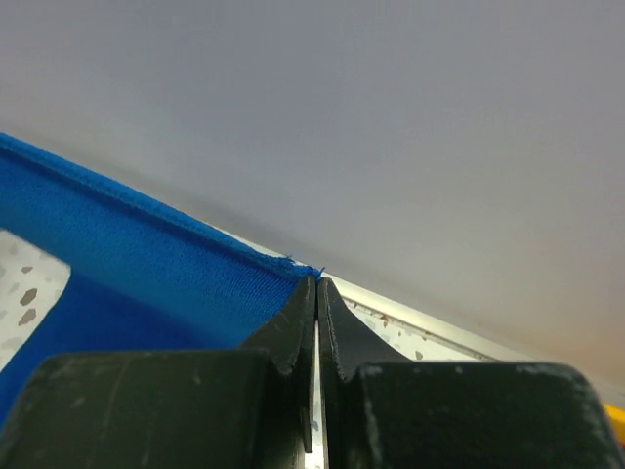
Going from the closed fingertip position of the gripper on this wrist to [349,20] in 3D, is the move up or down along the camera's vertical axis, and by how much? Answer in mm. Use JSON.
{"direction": "up", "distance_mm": 144}

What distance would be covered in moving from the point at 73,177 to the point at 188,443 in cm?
19.6

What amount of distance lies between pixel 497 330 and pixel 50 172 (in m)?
0.465

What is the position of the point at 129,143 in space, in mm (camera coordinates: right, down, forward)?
(-211, -107, 421)

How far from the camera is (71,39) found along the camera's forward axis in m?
0.317

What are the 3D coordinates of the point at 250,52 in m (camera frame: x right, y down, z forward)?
(-0.048, -0.128, 0.261)

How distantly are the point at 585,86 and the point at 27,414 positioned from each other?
253 millimetres

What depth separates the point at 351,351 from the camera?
3.15 inches

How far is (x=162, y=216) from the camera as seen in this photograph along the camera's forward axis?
0.572 feet

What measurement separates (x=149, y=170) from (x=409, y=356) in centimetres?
37.6

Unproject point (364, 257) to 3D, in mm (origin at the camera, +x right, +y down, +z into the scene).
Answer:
(50, 19, 435)

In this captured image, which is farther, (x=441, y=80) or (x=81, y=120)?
(x=81, y=120)

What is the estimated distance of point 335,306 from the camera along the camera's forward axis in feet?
0.369

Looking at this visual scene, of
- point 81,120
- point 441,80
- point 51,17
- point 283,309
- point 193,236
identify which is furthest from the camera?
point 81,120

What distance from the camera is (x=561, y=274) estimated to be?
1.091 feet

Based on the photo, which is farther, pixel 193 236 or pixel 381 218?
pixel 381 218

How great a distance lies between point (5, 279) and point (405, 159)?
0.447 meters

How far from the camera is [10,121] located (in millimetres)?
486

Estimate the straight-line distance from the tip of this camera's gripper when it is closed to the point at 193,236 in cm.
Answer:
6.1

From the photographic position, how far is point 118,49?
1.000ft

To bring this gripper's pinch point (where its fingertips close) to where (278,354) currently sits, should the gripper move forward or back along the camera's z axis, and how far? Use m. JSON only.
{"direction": "back", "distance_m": 0.072}

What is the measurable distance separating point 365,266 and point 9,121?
489 mm

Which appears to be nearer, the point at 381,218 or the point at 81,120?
the point at 381,218

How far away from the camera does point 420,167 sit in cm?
29.1

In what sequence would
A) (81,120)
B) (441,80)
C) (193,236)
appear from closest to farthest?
(193,236)
(441,80)
(81,120)

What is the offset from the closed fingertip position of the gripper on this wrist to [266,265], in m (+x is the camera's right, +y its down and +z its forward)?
(-0.020, -0.008, 0.006)

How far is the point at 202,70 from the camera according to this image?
0.291 m
